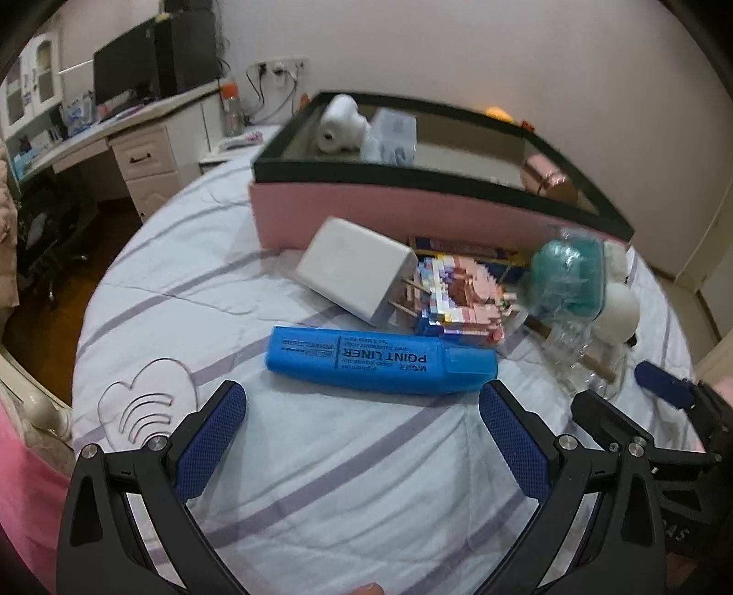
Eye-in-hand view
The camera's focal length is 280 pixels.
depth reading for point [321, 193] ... 14.2 centimeters
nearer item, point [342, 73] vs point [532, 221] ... point [532, 221]
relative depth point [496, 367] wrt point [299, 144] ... -9.1 centimeters
